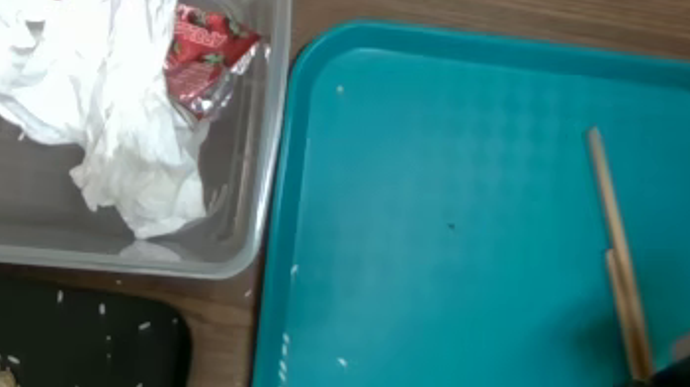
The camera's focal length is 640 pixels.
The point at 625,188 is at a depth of 42.2 centimeters.
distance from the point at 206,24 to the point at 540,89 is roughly 21.3 centimeters
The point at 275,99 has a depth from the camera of 30.7 centimeters.
